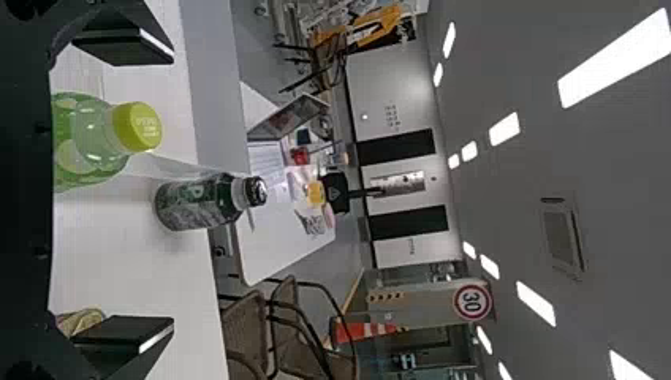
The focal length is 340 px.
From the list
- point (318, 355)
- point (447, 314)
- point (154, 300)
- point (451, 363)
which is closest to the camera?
point (154, 300)

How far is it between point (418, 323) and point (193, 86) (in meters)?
4.64

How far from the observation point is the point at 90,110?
0.21m

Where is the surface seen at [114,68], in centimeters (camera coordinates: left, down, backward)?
(26.4, -14.0, -39.9)

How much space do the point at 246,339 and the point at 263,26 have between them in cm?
322.4

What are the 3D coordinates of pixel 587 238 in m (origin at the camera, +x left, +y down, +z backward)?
(-1.999, 0.401, -2.749)

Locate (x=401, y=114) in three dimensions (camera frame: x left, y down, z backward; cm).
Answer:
(-115.5, -140.1, -652.3)

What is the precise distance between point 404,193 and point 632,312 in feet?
14.41

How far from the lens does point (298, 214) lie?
1349 millimetres

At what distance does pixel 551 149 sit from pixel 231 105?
336.2cm

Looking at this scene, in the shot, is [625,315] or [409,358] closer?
[625,315]

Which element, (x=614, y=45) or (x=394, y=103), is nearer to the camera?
(x=614, y=45)

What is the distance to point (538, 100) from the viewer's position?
3253 mm

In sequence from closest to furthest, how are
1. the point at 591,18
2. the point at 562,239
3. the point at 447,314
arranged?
the point at 591,18 → the point at 562,239 → the point at 447,314

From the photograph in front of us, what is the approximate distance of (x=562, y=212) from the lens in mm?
3067

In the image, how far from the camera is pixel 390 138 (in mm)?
6542

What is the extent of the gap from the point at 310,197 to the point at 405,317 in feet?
11.93

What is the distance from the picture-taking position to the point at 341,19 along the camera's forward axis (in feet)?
14.47

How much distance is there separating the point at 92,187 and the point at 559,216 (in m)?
3.58

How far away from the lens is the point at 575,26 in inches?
103.80

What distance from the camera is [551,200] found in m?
3.22

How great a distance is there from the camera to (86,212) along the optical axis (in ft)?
1.09

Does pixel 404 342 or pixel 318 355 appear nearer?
pixel 318 355
